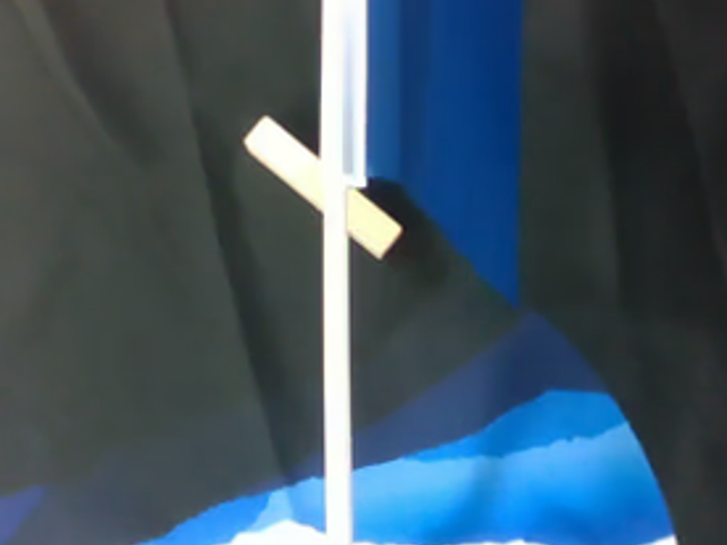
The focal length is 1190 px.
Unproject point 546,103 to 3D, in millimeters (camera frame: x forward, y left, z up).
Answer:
(517, -79, 73)

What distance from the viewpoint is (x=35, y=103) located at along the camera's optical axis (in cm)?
51.8

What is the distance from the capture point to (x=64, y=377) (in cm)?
50.9

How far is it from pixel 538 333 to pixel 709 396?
0.077 metres

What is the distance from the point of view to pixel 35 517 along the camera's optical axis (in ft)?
1.657

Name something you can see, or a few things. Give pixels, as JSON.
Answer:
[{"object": "cloth", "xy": [446, 67]}, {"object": "stick", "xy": [338, 248]}]

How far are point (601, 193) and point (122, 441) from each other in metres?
0.232

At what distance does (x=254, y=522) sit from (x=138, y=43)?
0.213 meters

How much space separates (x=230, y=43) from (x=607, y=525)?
0.863ft

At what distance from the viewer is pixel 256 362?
0.510 m

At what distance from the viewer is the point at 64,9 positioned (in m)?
0.521

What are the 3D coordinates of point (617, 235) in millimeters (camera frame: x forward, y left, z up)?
(513, -109, 16)

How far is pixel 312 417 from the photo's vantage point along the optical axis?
50.7 centimetres

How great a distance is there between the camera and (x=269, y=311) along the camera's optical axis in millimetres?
511

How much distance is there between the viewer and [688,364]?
50.8 centimetres
